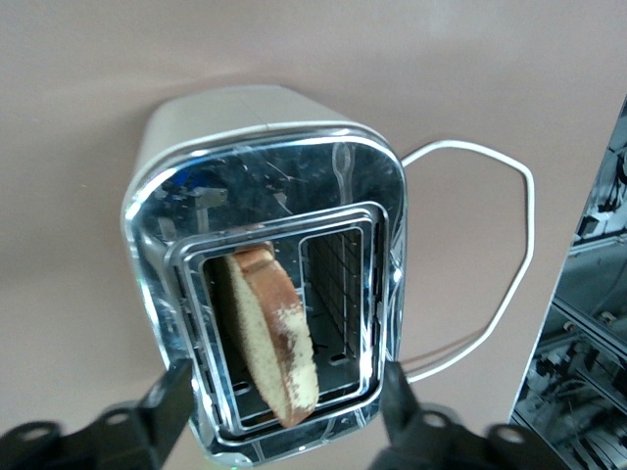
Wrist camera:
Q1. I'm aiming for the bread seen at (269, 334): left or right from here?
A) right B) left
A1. B

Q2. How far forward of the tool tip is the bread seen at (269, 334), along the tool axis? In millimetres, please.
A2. 14 mm

